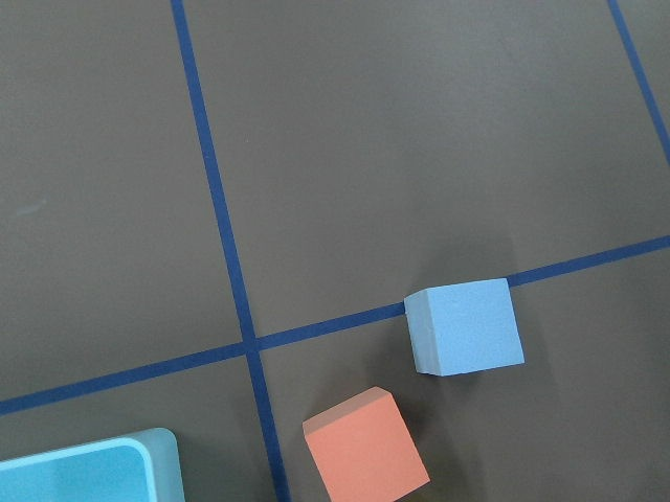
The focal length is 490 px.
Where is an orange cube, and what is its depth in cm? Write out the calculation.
Position in the image: (359, 441)
Opposite edges: (320, 472), (409, 432)
Size in pixels = √((409 - 320)² + (472 - 432)²) = 98 px
Actual size ≈ 6.2 cm
Distance from the camera = focal length · actual size / size in pixels = 490 · 6.2 / 98 = 31.0 cm
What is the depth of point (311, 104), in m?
0.412
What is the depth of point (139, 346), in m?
0.363
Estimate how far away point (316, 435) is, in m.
0.310
